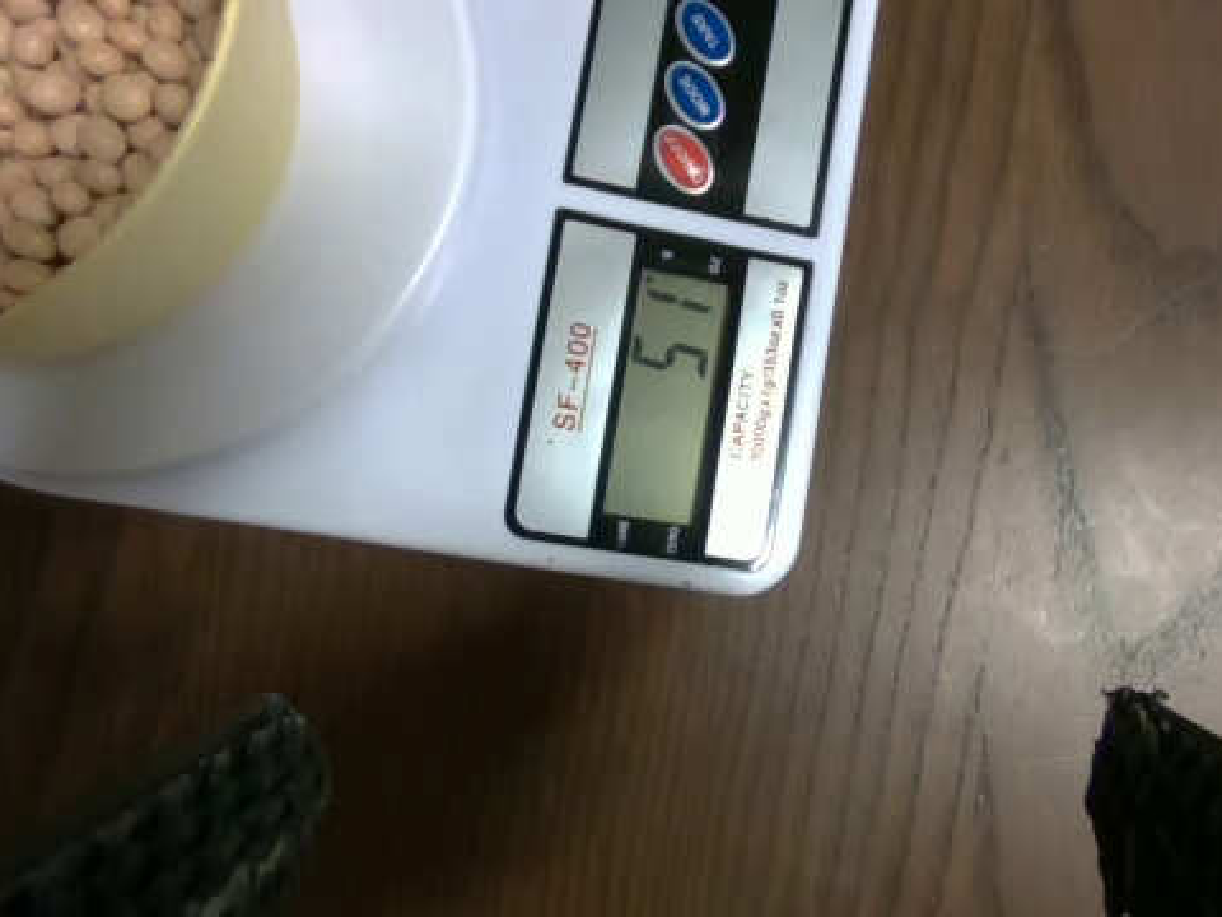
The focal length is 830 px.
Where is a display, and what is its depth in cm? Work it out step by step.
Location: (670, 370)
Opposite edges: (649, 518), (684, 278)
Size in the image = √((684 − 649)² + (518 − 278)²) = 243 px
Actual size ≈ 5.1 cm
Distance from the camera = focal length × actual size ÷ size in the image = 830 × 5.1 ÷ 243 = 17.4 cm
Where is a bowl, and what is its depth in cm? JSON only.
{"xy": [184, 230], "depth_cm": 11.9}
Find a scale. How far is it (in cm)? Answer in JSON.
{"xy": [490, 370], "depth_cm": 16.6}
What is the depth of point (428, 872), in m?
0.18
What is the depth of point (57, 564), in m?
0.18
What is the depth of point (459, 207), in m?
0.16
